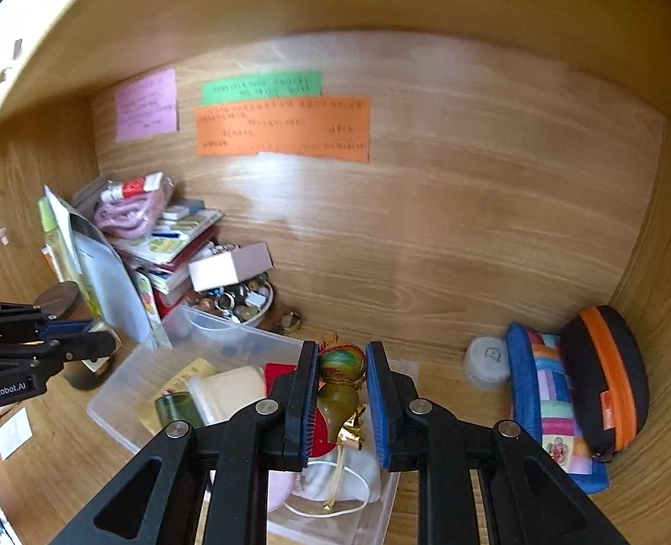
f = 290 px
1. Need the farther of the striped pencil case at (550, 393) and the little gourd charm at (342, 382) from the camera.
striped pencil case
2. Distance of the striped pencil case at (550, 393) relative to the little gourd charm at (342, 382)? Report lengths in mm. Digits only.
225
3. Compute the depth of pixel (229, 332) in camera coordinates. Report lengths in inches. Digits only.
11.2
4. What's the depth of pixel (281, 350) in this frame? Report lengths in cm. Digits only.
26.6
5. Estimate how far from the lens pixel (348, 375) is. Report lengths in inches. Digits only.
4.3
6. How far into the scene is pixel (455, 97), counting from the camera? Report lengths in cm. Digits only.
20.6
